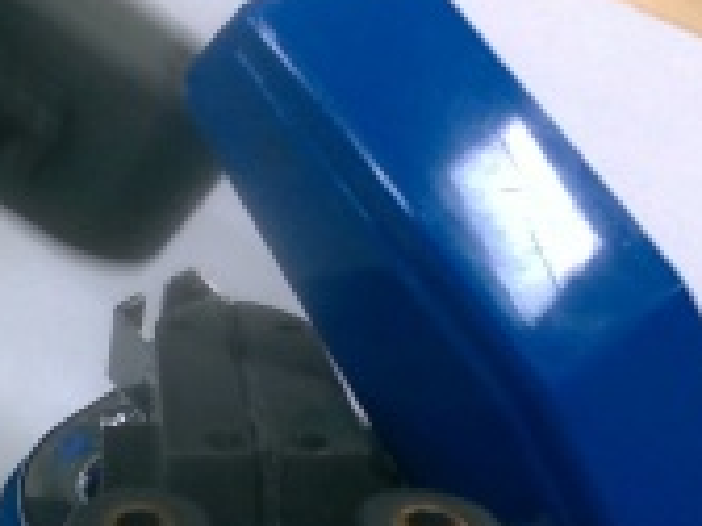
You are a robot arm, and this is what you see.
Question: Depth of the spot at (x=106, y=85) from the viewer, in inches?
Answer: 3.6

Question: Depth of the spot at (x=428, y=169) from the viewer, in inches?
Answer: 3.0

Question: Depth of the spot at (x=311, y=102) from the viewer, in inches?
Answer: 3.0

